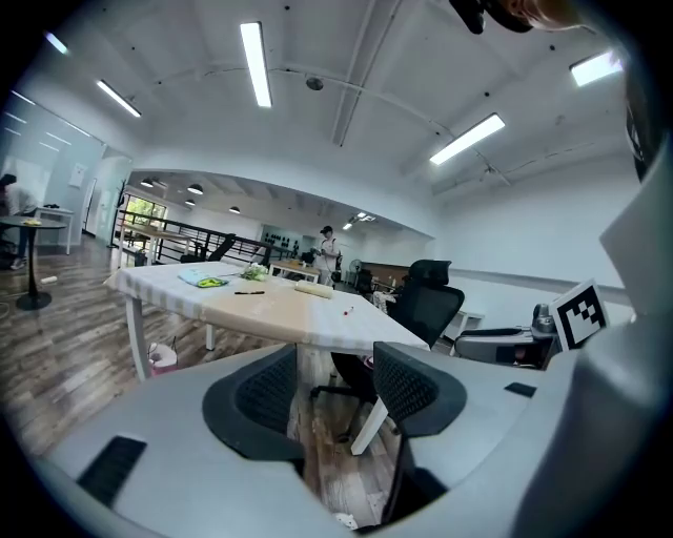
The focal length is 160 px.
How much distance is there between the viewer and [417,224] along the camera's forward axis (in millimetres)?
3473

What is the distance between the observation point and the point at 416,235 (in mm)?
4345

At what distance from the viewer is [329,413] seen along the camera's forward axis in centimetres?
86.4

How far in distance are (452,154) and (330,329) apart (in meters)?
2.90

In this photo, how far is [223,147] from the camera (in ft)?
8.30

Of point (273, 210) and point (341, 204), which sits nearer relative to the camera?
point (341, 204)

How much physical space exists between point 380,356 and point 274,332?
1.398 ft

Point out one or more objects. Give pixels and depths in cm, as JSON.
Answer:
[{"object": "table", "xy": [263, 311], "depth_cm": 50.4}]

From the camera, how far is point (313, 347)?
0.45 metres

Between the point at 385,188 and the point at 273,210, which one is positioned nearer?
the point at 385,188

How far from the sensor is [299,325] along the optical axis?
0.48 m

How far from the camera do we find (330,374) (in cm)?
130.8

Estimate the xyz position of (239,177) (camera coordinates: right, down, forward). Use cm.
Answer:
(-198.1, -187.4, 271.1)

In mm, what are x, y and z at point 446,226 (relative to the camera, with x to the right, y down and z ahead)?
(2782, -1045, 3454)

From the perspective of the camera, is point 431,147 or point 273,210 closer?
point 431,147

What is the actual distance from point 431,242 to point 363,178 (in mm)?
2358

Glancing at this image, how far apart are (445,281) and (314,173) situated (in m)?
3.12

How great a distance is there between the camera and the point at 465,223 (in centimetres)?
292.9
